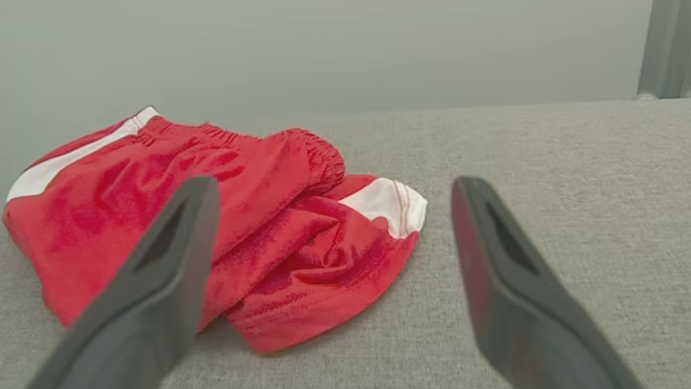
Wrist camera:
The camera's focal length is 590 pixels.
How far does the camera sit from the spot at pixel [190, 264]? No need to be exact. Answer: approximately 9 cm
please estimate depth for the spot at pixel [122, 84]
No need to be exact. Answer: approximately 77 cm
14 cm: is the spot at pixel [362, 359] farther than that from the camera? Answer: yes
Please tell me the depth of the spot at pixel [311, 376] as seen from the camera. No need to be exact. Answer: approximately 25 cm
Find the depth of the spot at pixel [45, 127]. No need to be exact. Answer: approximately 81 cm
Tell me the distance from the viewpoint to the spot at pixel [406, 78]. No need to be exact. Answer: approximately 76 cm
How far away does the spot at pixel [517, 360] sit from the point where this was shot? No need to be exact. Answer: approximately 8 cm
